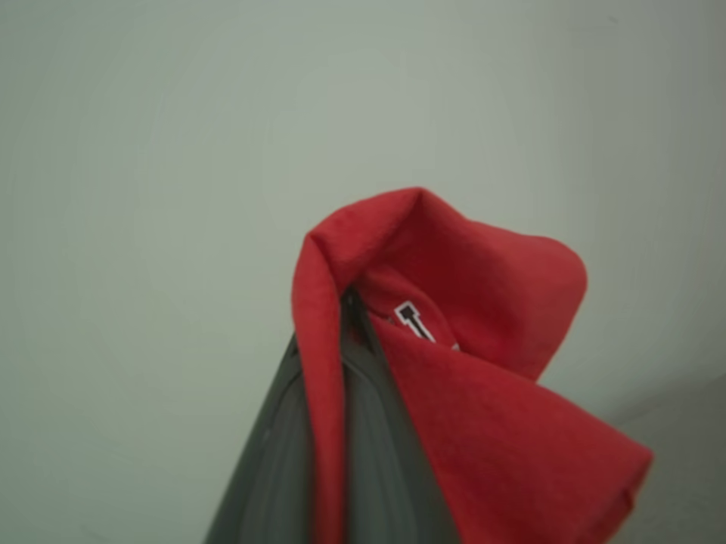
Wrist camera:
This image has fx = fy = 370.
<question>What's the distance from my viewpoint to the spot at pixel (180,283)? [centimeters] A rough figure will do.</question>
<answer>41 centimeters</answer>
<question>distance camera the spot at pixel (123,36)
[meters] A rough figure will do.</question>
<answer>0.37 meters</answer>
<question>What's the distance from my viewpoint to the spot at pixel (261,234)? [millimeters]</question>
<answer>452 millimeters</answer>
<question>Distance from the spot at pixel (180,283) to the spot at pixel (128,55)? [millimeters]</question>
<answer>261 millimeters</answer>
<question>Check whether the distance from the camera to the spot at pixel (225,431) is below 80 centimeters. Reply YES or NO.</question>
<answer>YES</answer>
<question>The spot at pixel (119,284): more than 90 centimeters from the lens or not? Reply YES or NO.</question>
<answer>NO</answer>
